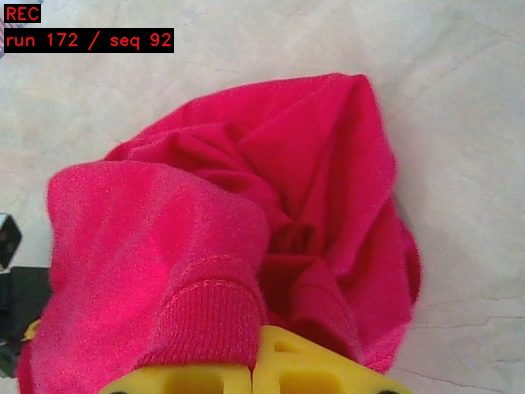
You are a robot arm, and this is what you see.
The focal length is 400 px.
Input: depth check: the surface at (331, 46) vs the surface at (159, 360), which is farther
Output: surface at (331, 46)
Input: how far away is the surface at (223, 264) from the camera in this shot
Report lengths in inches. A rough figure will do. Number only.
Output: 3
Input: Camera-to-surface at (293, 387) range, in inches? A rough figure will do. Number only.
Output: 3
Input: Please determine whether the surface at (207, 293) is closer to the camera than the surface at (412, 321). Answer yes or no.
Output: yes
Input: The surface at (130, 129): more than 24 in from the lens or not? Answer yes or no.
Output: no
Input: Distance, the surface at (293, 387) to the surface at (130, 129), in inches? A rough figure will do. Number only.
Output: 12
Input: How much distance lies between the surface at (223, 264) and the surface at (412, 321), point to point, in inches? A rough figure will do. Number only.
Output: 5
